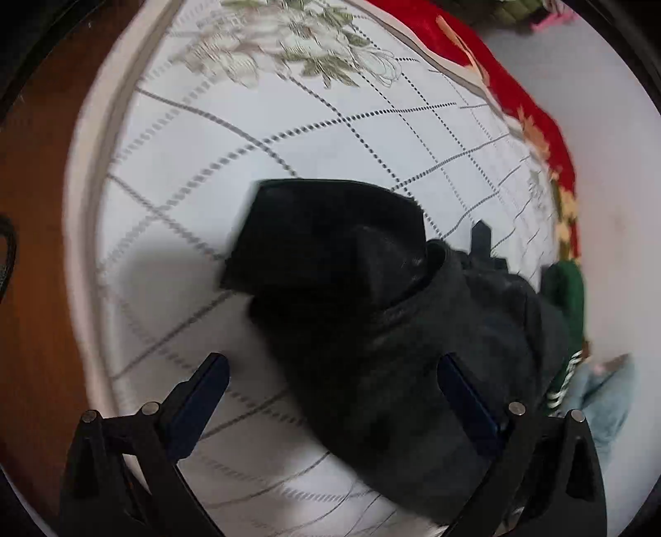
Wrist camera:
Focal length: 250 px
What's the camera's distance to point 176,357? 9.7 cm.
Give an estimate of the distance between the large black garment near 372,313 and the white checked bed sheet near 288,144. 9.7 cm.
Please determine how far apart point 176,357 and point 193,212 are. 6.8 cm.
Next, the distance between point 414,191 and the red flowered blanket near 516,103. 46.6 cm.
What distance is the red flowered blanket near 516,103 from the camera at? 32.4 cm.
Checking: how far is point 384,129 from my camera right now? 15.4 cm.
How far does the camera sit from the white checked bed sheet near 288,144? 12.1 cm.
